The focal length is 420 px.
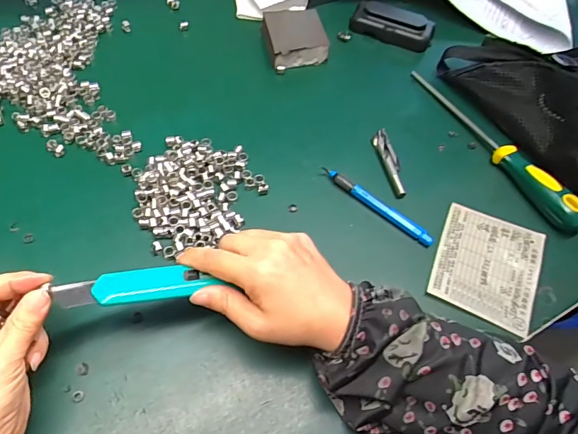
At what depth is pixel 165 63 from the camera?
51.8 centimetres

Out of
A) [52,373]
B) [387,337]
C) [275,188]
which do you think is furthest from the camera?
[275,188]

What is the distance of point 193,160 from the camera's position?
16.54 inches

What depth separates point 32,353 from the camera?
28.1cm

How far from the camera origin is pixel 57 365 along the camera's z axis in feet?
1.040

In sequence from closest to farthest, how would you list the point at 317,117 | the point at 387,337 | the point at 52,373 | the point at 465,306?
the point at 387,337, the point at 52,373, the point at 465,306, the point at 317,117

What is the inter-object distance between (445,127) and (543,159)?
106mm

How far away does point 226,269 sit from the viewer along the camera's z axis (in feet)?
0.944

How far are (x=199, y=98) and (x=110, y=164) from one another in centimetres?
13.1

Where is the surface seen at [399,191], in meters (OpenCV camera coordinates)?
(0.111, -0.026, 0.434)

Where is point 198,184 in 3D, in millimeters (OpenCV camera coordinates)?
(-89, -32, 411)

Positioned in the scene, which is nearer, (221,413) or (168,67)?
(221,413)

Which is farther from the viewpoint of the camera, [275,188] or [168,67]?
[168,67]

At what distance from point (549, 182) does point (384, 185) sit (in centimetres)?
15.8

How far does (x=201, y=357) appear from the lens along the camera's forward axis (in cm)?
33.3

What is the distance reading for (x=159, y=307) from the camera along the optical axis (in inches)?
13.79

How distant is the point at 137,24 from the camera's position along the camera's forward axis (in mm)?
545

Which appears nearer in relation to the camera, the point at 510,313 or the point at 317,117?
the point at 510,313

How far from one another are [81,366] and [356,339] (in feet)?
0.690

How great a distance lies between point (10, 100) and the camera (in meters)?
0.444

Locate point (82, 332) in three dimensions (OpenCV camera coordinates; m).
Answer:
(-0.165, 0.092, 0.331)

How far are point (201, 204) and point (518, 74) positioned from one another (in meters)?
0.381

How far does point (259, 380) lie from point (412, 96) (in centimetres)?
36.1
